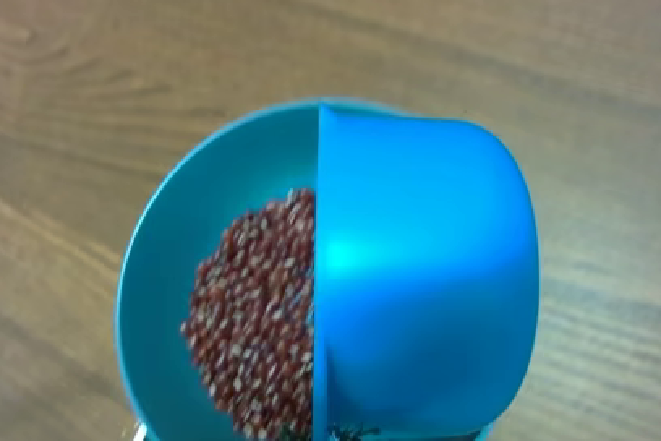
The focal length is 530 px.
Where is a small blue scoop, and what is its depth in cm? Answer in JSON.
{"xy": [425, 218], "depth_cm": 10.2}
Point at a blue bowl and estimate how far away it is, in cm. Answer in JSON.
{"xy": [251, 161], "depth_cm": 24.6}
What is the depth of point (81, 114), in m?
0.375
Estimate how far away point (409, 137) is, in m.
0.113
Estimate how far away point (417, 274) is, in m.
0.100
